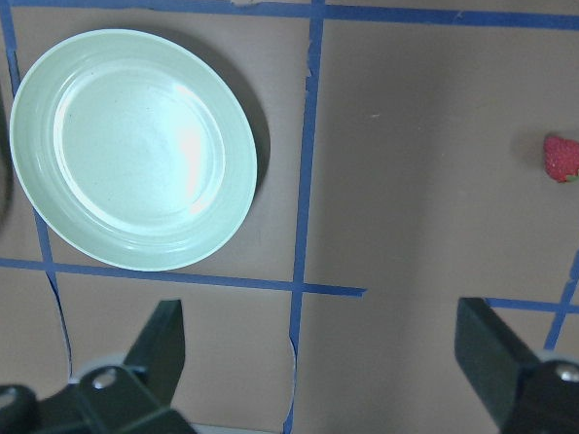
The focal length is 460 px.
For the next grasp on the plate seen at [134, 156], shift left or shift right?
Left
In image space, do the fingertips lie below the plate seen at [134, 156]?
Yes
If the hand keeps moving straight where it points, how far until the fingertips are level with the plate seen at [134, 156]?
8.9 inches
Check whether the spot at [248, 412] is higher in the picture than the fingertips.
No
